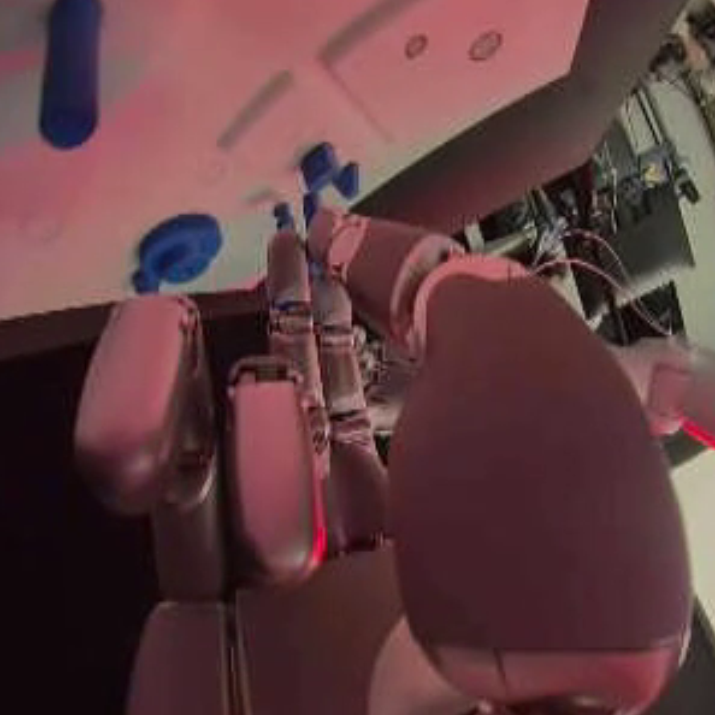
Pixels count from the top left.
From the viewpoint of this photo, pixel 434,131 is 9.5in away.
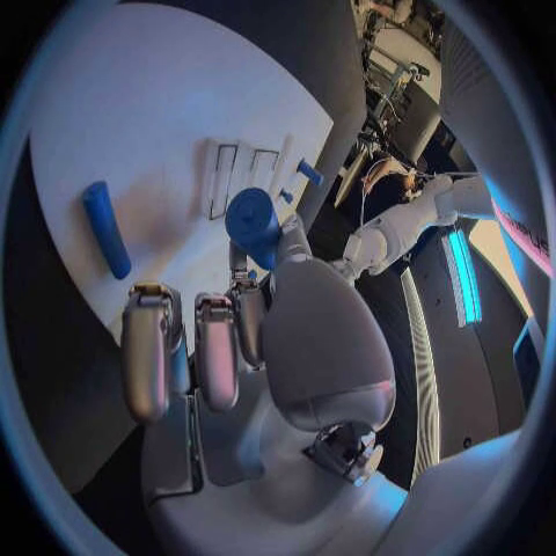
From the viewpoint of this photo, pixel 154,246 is 4.0in away.
